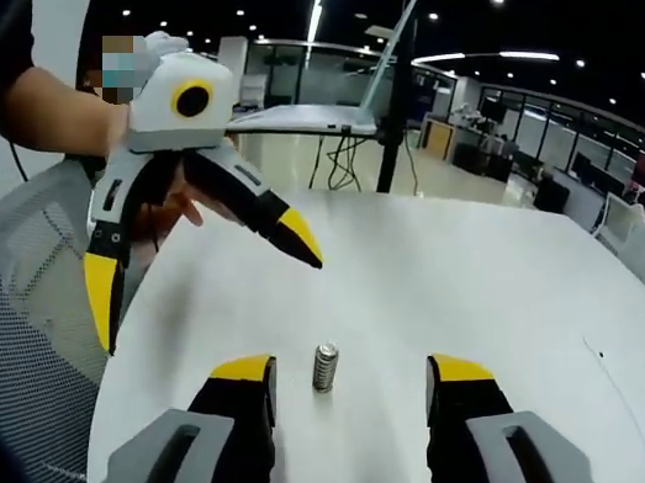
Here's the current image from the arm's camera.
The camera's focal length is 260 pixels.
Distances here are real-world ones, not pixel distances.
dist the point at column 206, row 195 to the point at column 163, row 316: 134 mm
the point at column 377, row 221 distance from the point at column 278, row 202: 280 mm
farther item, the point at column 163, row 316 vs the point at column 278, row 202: The point at column 163, row 316
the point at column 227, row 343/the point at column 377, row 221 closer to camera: The point at column 227, row 343
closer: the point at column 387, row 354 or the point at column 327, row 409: The point at column 327, row 409
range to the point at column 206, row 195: 202 mm
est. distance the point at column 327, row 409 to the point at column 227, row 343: 106 mm
